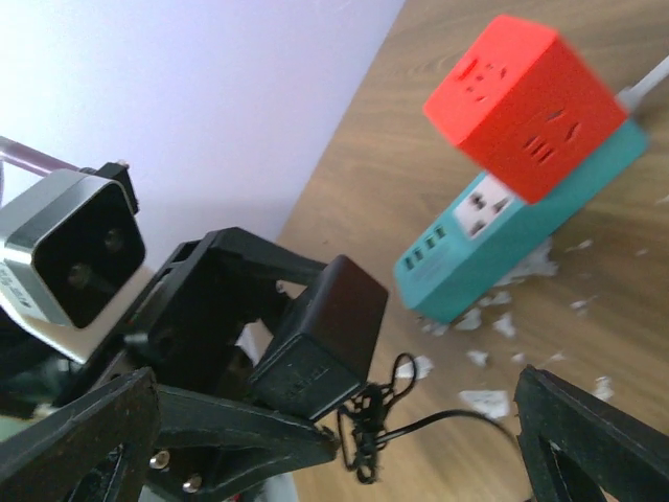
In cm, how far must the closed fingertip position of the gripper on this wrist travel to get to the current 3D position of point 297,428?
4.3

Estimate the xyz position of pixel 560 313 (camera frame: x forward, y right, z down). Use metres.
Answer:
(0.209, 0.116, 0.031)

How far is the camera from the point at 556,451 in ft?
0.27

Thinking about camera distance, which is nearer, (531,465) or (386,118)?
(531,465)

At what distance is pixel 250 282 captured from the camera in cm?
20.1

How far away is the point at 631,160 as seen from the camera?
209 mm

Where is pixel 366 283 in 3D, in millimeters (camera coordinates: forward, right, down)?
(148, 11, 11)

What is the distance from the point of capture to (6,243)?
0.380 ft

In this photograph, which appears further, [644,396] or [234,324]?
[234,324]

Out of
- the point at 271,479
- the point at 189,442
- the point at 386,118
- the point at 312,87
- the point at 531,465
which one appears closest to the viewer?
the point at 531,465

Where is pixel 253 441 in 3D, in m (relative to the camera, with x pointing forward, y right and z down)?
(0.134, -0.027, 0.062)

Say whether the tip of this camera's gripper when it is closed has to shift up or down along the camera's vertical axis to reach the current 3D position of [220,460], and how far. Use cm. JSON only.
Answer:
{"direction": "down", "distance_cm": 4.9}

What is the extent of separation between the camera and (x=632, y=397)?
16.7 cm

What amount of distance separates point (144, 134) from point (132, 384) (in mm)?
624

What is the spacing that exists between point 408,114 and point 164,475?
0.41m

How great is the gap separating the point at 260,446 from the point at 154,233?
23.76 inches

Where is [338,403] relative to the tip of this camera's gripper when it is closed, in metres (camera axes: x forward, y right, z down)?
(0.028, 0.000, 0.013)

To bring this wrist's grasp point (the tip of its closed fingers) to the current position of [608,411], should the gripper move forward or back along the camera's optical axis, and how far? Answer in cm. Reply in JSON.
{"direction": "back", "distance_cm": 2.5}

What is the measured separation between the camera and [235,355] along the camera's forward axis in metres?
0.21

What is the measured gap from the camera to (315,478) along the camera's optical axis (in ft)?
1.06

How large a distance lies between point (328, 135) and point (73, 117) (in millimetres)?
385

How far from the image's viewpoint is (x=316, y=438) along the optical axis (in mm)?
130

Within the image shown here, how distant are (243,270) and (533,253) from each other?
0.544 feet

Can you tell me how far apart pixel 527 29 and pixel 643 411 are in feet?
0.55

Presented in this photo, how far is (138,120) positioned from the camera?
0.61m

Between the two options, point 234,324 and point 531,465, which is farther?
point 234,324

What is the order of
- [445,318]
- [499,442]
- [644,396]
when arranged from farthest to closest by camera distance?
1. [445,318]
2. [499,442]
3. [644,396]
